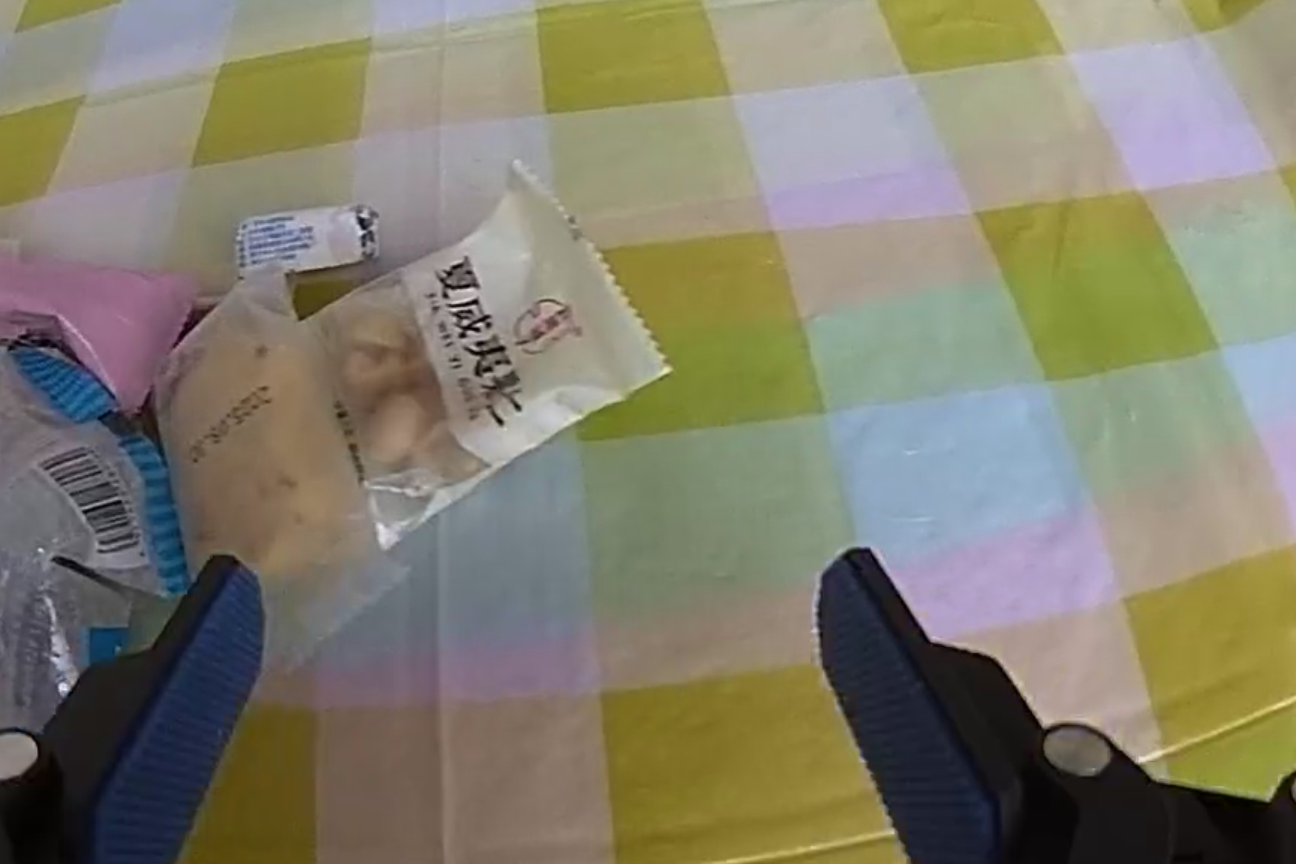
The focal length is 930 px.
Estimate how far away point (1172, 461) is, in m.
0.18
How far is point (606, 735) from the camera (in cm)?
16.3
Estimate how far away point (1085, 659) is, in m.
0.16
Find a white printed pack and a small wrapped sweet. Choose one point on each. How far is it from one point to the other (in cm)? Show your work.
White printed pack: at (502, 369), depth ≈ 18.8 cm
Small wrapped sweet: at (307, 234), depth ≈ 22.2 cm
Offset in the image plane ≈ 5.9 cm
Depth offset = 22.2 - 18.8 = 3.4 cm
Total distance = √(offset in the image plane² + depth offset²) = √(5.9² + 3.4²) = 6.8 cm
